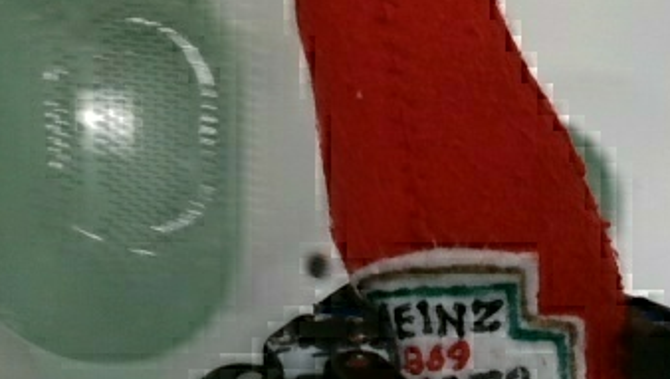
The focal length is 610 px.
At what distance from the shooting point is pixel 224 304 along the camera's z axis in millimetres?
395

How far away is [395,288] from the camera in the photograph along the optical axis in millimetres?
132

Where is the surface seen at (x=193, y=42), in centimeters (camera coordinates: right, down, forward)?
(-8.9, -9.2, 39.1)

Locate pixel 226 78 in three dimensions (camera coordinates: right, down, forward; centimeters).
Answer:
(-6.9, -7.1, 39.5)

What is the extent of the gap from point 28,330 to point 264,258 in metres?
0.152

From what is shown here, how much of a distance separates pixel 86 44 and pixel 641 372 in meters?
0.361

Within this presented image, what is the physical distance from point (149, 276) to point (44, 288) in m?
0.065

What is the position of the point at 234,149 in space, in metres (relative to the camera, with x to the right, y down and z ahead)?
(-0.064, -0.025, 0.395)

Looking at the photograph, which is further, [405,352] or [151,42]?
[151,42]

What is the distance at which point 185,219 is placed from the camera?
1.290ft

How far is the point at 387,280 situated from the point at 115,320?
1.001 feet

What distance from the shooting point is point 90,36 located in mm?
386

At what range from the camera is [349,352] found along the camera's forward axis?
112 mm

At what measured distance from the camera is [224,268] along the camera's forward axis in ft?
1.292

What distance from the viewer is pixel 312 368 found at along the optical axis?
0.113m

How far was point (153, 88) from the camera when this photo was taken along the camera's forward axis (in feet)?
1.299

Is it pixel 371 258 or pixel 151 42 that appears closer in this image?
pixel 371 258

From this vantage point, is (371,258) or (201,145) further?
(201,145)

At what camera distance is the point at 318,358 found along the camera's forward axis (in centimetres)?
11.4

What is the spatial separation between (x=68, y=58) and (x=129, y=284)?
0.145 m
